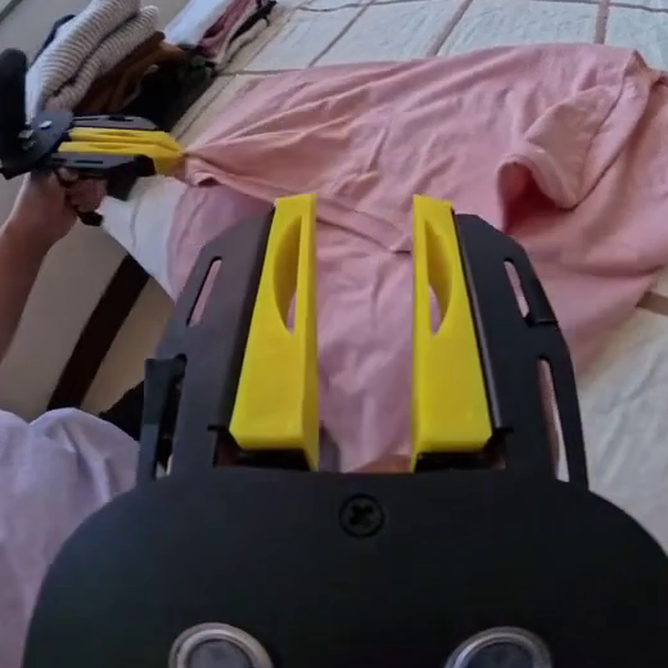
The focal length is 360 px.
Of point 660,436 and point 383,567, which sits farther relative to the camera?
point 660,436

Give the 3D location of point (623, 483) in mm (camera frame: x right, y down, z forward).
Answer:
(167, 101, 168)

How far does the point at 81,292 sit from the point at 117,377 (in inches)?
16.37

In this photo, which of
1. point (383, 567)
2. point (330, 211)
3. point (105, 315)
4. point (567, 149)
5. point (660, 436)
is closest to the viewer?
point (383, 567)

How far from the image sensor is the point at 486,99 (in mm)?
287

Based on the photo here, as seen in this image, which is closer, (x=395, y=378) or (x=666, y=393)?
(x=666, y=393)

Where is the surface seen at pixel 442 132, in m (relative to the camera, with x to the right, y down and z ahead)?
(0.105, -0.191, 0.299)

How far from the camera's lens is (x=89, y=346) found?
5.143ft

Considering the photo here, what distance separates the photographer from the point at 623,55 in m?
0.21

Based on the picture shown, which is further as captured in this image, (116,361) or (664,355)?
(116,361)

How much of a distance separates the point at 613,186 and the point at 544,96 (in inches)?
5.05

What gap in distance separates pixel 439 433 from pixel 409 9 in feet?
2.04

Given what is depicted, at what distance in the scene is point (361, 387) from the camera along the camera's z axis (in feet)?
0.95

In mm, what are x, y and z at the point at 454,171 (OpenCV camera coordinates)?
(106, -140, 282)

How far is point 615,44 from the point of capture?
229 millimetres

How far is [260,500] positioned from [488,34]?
0.51 meters

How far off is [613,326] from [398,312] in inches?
6.16

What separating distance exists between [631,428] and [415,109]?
0.35 m

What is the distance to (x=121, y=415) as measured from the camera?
53.6cm

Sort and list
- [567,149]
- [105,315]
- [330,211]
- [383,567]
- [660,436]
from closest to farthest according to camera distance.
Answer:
[383,567] → [660,436] → [567,149] → [330,211] → [105,315]

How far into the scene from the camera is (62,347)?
58.34 inches

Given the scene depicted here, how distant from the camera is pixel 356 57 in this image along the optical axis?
1.330 feet

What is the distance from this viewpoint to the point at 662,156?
0.19 meters
